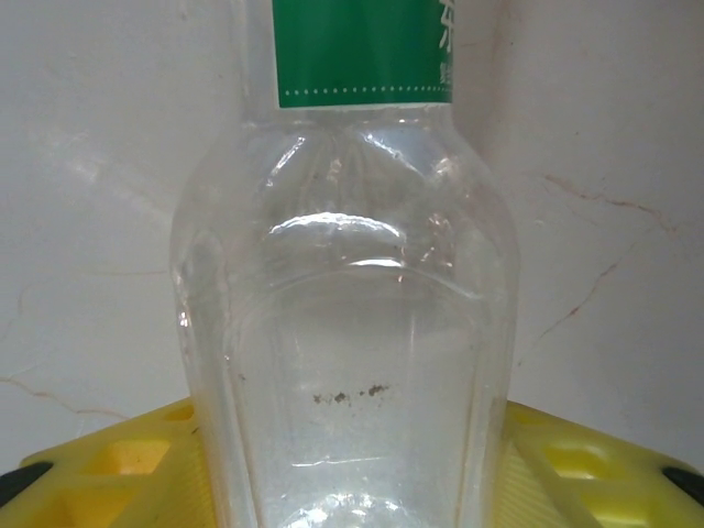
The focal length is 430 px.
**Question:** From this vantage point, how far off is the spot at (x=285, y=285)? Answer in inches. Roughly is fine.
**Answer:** About 4 in from the camera.

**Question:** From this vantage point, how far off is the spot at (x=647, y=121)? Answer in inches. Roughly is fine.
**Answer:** About 4 in from the camera.

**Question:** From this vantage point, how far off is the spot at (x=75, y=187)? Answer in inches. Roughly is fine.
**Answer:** About 4 in from the camera.

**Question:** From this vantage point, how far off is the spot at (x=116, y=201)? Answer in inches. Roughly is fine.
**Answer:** About 4 in from the camera.

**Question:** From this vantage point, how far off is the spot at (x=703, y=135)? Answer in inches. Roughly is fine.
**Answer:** About 4 in from the camera.

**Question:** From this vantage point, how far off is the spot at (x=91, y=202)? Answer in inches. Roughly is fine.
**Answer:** About 4 in from the camera.

